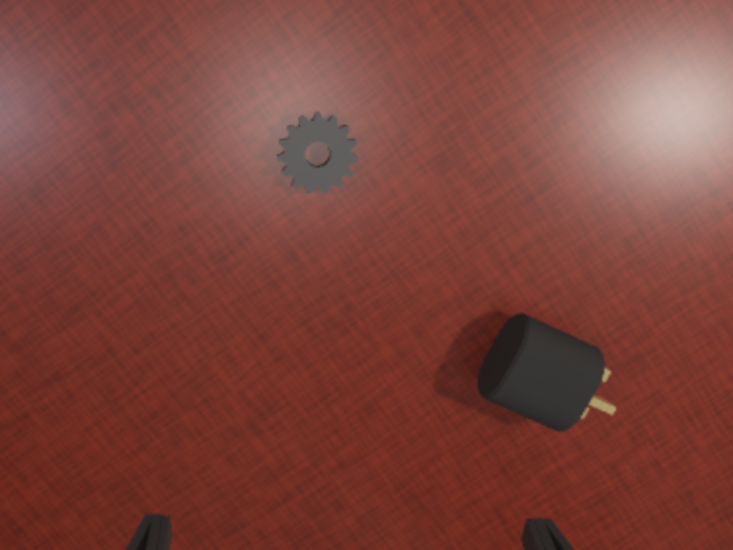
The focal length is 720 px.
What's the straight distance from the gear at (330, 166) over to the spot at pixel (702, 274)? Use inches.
About 7.7in.
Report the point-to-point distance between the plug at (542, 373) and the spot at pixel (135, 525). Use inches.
My estimate is 8.9in.
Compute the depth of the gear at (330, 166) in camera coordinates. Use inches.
Roughly 13.3in.
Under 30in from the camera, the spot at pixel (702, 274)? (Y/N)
Y.
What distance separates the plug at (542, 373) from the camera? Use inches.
Its depth is about 13.9in.
